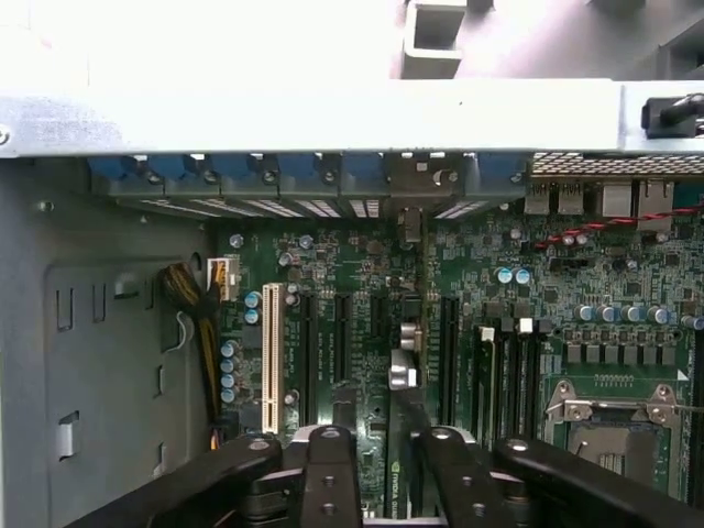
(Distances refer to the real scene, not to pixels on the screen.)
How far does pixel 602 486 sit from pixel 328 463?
54mm

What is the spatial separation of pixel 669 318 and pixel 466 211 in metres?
0.141

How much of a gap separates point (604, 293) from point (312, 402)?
0.179 meters

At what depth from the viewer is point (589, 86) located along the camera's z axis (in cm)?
9.9

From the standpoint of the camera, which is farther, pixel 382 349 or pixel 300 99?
pixel 382 349

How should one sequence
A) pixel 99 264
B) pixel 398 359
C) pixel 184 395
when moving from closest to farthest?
pixel 99 264 → pixel 398 359 → pixel 184 395

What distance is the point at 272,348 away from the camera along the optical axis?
0.245 metres

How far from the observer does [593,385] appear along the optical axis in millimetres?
247

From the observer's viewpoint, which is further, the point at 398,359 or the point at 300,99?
the point at 398,359

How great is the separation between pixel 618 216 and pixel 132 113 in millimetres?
219

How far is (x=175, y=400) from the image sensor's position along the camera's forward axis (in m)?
0.221

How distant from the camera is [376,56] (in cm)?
26.2

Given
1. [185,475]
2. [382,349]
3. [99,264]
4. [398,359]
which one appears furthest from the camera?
[382,349]

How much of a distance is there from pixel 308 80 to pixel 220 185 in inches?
5.85

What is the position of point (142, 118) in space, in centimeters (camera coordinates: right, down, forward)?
(-5.1, -3.7, 10.5)

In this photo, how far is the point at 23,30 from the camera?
0.272 meters

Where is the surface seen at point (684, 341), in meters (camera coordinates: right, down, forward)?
(0.190, 0.041, 0.243)

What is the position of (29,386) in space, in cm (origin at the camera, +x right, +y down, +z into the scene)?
(-9.6, 3.5, 12.8)

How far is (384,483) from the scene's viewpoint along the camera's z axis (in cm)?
25.7

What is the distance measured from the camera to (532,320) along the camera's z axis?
0.235 metres

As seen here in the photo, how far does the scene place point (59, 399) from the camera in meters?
0.140

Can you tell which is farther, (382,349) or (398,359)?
(382,349)

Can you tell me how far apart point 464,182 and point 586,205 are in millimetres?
127
